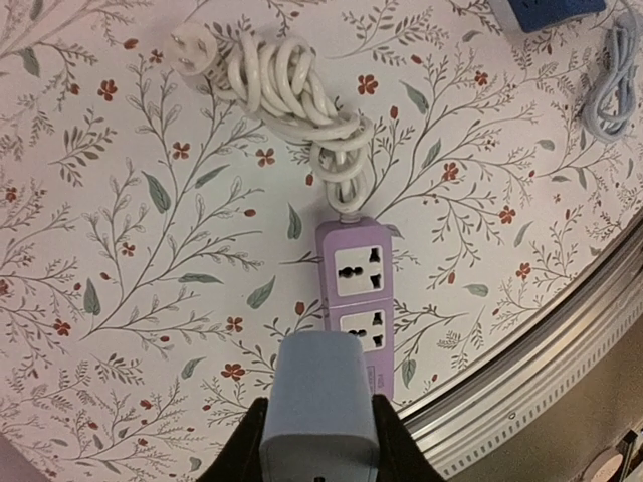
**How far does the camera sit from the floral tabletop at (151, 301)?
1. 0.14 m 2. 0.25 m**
2

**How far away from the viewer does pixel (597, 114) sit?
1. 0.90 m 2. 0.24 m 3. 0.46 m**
2

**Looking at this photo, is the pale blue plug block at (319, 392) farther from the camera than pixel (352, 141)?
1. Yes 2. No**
2

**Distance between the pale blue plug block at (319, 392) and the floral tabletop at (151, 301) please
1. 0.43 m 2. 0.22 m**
2

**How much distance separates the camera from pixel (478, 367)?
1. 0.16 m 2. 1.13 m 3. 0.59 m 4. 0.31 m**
4

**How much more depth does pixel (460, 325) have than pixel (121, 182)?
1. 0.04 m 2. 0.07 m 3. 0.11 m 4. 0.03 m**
2

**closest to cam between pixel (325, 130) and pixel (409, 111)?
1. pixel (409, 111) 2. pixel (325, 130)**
2

